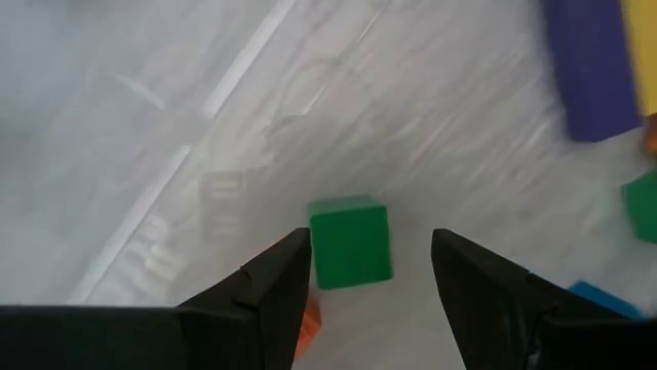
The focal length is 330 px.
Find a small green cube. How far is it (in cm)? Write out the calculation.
Position in the image: (640, 190)
Opposite edges: (640, 178), (640, 238)
Apparent size = 238 - 178 = 60 px
Physical size ≈ 3.1 cm
Distance from the camera = focal length × physical size / apparent size = 330 × 3.1 / 60 = 17.1 cm
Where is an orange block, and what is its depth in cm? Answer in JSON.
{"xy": [311, 324], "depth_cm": 14.6}
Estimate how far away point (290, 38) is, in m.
0.142
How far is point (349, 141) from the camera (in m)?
0.151
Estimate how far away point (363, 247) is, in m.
0.125
